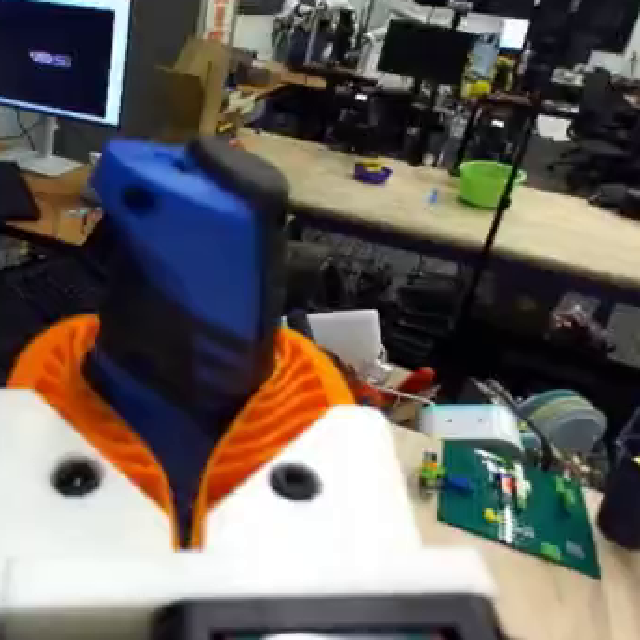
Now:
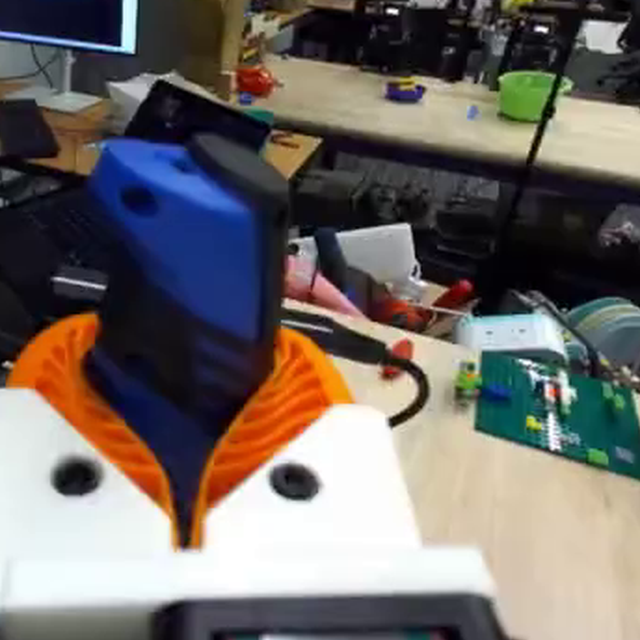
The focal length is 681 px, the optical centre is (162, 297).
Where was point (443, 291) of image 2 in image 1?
[406, 374]
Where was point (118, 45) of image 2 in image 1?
[101, 116]
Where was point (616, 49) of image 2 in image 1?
[565, 137]
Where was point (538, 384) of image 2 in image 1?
[496, 476]
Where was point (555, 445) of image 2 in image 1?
[511, 538]
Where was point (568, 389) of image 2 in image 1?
[523, 483]
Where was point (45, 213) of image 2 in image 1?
[27, 282]
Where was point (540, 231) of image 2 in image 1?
[496, 311]
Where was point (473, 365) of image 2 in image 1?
[436, 455]
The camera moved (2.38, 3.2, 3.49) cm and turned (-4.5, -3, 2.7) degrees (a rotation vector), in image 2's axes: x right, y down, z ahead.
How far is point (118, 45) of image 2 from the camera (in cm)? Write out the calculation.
Match in image 1: (101, 116)
Lens distortion: small
Without the rotation = (101, 116) rotated by (4.5, 3, -2.7) degrees = (126, 61)
Parallax in y = 61 − 45 = 16 px
Pixels from centre = 61 − 297 = -236 px
Depth = (focal length × move down − pixels from centre × move ahead) ÷ parallax = (681 × 3.2 − (-236) × 3.49) ÷ 16 = (2179.2 − (-823.64)) ÷ 16 = 3002.84 ÷ 16 = 187.7 cm
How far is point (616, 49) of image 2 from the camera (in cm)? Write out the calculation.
Match in image 1: (565, 137)
Lens distortion: small
Without the rotation = (565, 137) rotated by (4.5, 3, -2.7) degrees = (615, 52)
Parallax in y = 52 − 49 = 3 px, too small to triangulate
Depth ≈ 626.8 cm
